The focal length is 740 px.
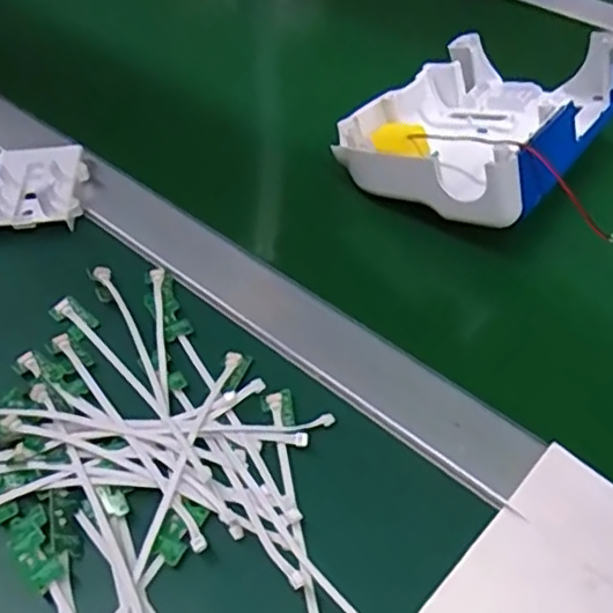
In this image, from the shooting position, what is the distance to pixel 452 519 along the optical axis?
0.346 meters

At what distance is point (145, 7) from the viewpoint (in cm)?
112.8

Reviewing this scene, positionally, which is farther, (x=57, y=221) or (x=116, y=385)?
(x=57, y=221)

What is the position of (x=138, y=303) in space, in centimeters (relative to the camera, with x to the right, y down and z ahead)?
(-10.0, -0.2, 43.9)

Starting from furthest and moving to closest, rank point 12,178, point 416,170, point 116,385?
point 12,178
point 416,170
point 116,385

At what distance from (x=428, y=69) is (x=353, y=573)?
0.363 m

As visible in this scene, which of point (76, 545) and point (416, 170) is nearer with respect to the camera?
point (76, 545)

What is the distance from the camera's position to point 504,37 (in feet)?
2.350

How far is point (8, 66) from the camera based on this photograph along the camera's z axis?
1.039 m

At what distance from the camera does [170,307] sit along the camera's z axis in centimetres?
43.7

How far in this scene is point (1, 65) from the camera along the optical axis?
1021 mm

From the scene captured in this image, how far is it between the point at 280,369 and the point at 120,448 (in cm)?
9.5

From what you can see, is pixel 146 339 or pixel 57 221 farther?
pixel 57 221

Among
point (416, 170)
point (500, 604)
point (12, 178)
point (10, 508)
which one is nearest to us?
point (500, 604)

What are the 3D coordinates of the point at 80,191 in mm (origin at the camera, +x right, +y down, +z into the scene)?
(-157, -80, 512)

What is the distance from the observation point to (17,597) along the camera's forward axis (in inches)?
12.83

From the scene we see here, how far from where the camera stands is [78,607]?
0.327 metres

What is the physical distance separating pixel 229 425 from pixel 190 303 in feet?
0.321

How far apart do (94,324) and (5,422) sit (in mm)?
80

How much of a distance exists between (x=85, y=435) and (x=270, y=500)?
101 millimetres

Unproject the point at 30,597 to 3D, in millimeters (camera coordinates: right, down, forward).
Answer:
(-123, 130, 324)

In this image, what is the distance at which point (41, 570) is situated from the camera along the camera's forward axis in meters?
0.330
